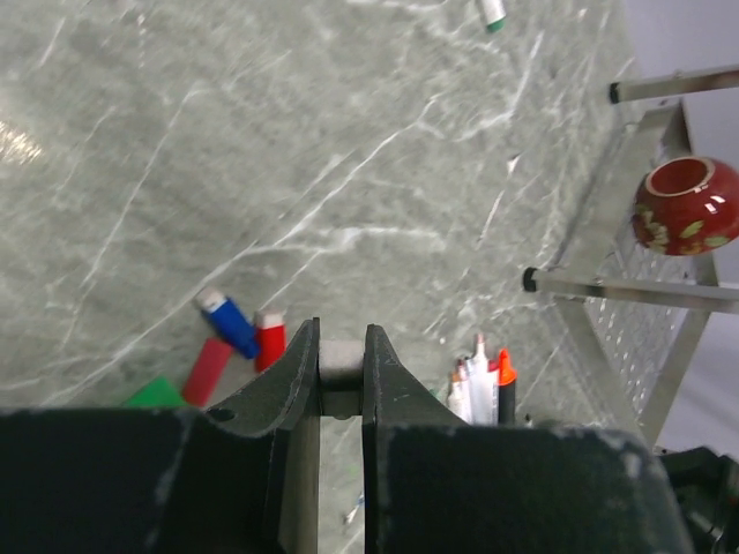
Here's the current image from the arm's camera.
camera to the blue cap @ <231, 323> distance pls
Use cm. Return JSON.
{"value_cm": 20.7}
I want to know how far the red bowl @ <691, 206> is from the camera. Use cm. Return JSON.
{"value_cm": 45.2}
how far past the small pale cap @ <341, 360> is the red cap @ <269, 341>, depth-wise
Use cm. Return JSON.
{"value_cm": 10.4}
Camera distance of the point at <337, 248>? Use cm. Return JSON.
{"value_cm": 26.1}
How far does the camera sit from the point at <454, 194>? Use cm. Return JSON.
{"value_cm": 33.0}
